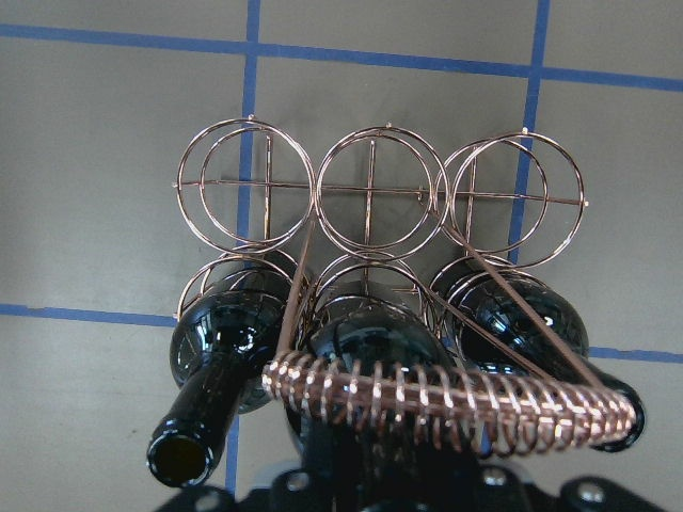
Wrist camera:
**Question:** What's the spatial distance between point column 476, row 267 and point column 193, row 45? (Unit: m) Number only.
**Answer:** 0.290

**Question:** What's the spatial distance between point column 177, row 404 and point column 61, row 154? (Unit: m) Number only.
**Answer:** 0.314

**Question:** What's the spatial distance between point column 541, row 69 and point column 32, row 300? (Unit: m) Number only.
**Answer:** 0.485

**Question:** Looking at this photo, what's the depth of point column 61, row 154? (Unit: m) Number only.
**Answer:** 0.418

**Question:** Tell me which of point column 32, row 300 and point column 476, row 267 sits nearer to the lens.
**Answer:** point column 476, row 267

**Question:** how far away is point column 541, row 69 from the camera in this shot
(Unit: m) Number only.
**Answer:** 0.410

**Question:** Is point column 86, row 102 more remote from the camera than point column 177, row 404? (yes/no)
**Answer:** Yes.

